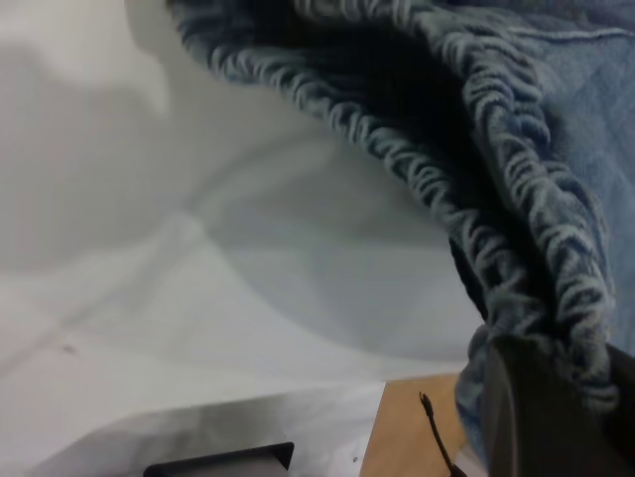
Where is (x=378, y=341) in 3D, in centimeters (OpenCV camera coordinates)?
(3.4, 6.0, 38.3)

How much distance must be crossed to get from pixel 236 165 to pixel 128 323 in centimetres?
9.0

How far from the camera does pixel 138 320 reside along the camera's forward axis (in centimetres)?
28.9

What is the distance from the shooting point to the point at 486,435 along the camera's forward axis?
12.6 cm

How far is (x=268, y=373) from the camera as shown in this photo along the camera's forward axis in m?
0.347

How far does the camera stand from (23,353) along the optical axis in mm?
265

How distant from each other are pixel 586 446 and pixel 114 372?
0.815 ft

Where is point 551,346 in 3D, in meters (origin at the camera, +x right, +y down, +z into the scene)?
(0.043, 0.019, 0.117)

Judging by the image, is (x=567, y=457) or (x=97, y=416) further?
(x=97, y=416)

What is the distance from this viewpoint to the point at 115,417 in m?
0.303

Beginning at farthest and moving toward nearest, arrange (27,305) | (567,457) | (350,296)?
(350,296) → (27,305) → (567,457)

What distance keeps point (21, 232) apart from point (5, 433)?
0.097 metres

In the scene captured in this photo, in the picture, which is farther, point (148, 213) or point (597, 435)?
point (148, 213)

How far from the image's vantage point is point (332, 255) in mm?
334

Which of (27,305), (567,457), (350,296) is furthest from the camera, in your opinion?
(350,296)

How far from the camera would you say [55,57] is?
222 mm

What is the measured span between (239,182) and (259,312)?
7.8 cm

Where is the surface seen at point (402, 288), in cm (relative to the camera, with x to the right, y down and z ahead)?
(4.8, 2.6, 37.1)

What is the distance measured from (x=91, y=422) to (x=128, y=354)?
0.126 feet

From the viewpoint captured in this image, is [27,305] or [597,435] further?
[27,305]

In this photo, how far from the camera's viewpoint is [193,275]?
296mm

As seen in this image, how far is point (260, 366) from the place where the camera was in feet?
1.120
